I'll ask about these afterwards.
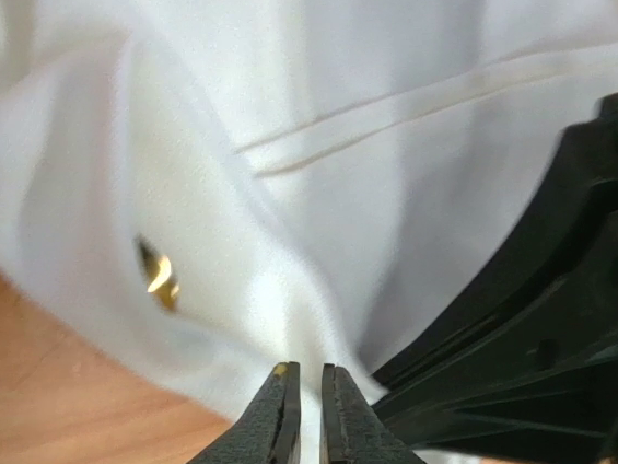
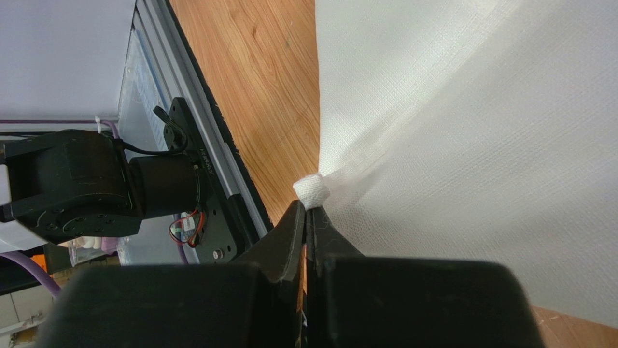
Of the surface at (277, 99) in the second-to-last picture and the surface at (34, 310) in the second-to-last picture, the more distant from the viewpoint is the surface at (277, 99) in the second-to-last picture.
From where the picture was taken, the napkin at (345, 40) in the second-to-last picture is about 8.9 in away.
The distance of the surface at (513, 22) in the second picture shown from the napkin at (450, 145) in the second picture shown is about 2.1 in.
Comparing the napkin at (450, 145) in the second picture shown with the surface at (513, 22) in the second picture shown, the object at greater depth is the napkin at (450, 145) in the second picture shown.
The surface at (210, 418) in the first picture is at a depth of 8.5 in.
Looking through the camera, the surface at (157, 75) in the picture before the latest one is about 7.1 in away.
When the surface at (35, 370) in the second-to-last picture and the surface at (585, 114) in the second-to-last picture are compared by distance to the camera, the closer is the surface at (35, 370) in the second-to-last picture.
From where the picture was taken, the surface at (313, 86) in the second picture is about 8.2 in away.
